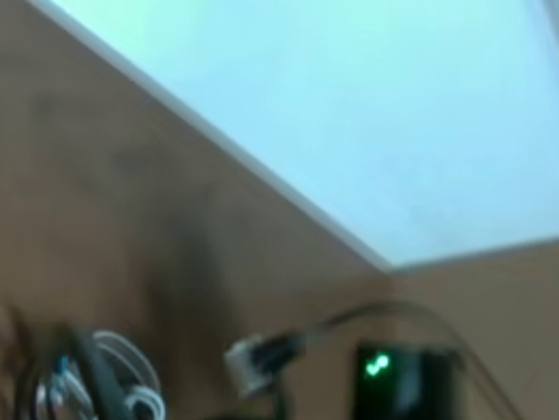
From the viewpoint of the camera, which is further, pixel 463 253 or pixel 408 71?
pixel 463 253

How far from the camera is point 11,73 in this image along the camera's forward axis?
56.3 cm

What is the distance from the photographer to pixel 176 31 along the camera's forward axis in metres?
0.66

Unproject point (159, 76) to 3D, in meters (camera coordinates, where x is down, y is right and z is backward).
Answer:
(-0.139, -0.127, -0.728)

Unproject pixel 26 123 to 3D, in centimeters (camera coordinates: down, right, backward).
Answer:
(-7.4, -21.3, -56.6)

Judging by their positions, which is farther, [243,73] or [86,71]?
[243,73]

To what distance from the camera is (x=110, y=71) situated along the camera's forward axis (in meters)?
0.68

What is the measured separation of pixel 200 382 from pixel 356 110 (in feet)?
1.13

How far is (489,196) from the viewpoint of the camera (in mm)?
1021

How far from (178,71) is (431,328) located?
663mm

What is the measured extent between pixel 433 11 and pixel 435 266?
0.62 metres

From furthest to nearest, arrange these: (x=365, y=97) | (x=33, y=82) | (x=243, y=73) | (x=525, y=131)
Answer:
1. (x=525, y=131)
2. (x=365, y=97)
3. (x=243, y=73)
4. (x=33, y=82)

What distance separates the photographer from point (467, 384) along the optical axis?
1120 millimetres

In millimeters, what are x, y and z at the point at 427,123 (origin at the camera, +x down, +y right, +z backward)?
(-96, 159, -839)

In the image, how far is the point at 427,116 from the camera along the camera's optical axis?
2.722 feet

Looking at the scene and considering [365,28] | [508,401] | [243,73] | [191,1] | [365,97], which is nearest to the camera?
[191,1]

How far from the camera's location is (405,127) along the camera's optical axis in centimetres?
84.6

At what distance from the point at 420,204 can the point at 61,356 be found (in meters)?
0.63

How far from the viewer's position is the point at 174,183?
73.9 centimetres

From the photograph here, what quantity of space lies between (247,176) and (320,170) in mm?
105

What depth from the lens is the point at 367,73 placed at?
750mm

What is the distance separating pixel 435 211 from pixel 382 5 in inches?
18.11

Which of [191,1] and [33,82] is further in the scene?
[191,1]
